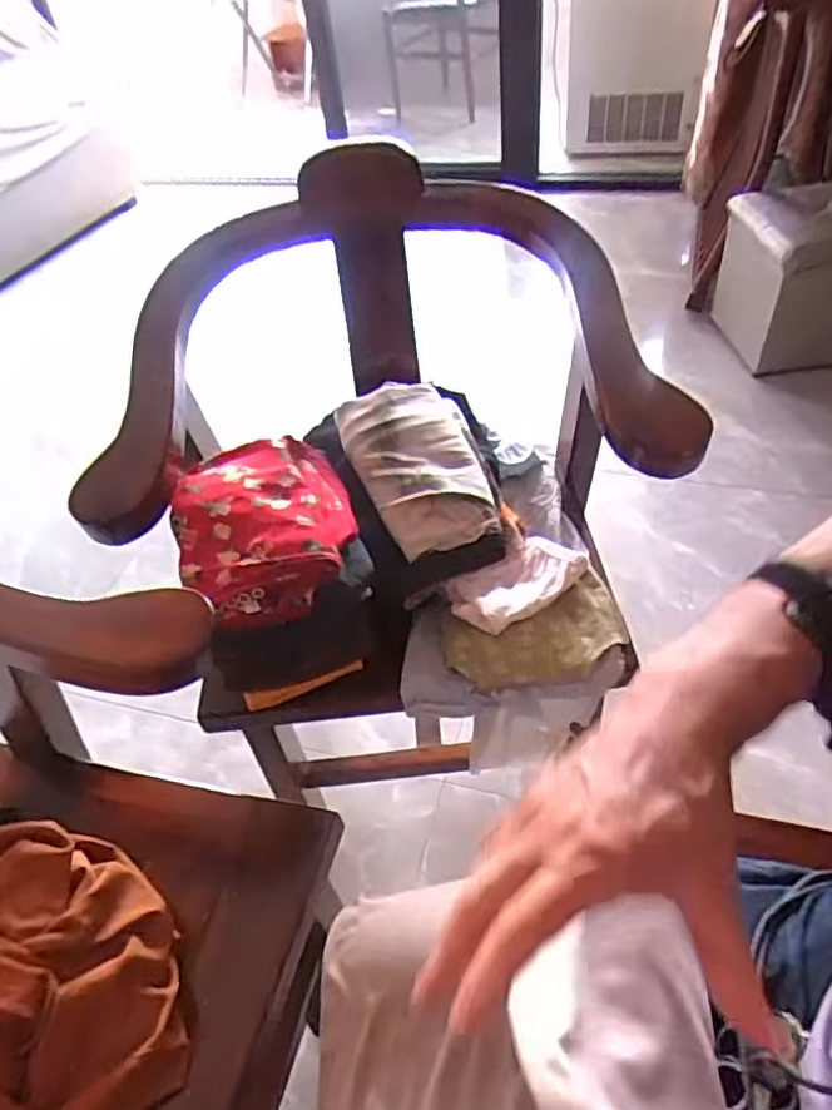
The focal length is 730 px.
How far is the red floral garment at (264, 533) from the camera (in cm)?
74.6
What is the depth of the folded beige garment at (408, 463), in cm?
82.5
